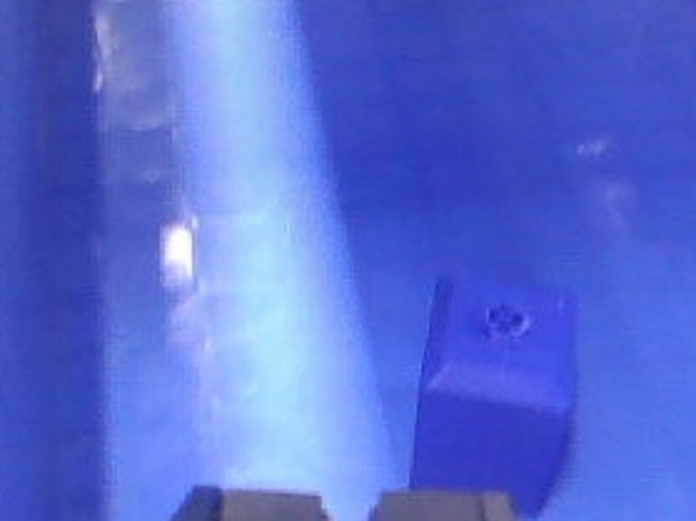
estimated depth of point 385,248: 49 centimeters
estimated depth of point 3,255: 39 centimeters
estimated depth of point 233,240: 49 centimeters
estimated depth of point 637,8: 59 centimeters
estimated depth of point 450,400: 36 centimeters
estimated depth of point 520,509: 41 centimeters
